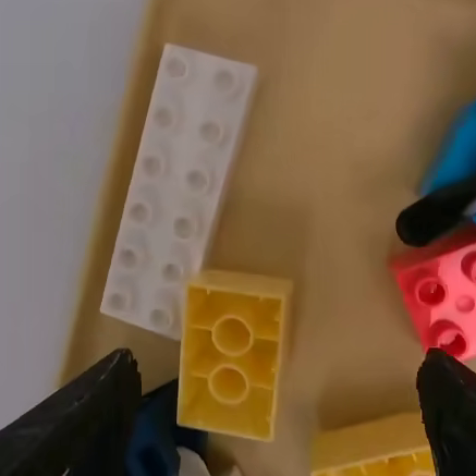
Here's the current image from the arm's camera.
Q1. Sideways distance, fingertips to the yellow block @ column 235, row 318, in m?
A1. left 0.012 m

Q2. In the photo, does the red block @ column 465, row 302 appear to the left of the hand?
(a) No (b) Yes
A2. a

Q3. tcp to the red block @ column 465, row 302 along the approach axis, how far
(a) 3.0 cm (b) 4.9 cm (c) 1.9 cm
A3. a

